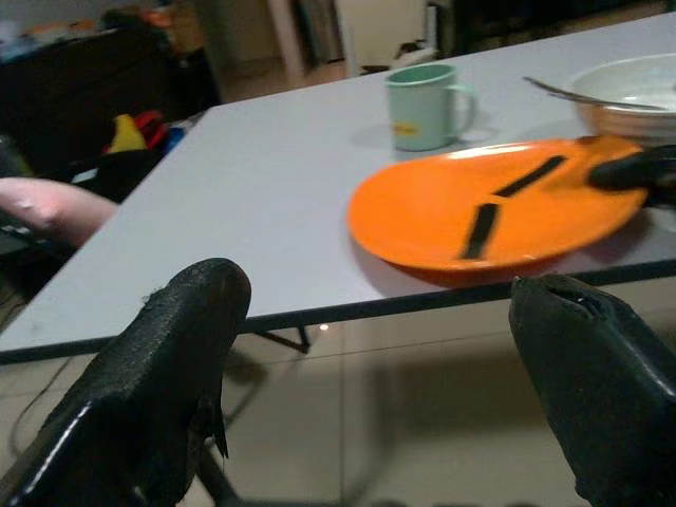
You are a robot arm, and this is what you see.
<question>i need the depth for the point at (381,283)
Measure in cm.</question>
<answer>~31.3 cm.</answer>
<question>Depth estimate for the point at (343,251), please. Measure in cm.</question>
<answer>~35.7 cm.</answer>
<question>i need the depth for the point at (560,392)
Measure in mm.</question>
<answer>~80 mm.</answer>
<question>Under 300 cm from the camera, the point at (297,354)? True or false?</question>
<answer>True.</answer>
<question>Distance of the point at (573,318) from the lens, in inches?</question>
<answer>~3.0 in.</answer>
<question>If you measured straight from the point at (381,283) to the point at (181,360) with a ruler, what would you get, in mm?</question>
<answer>~252 mm.</answer>
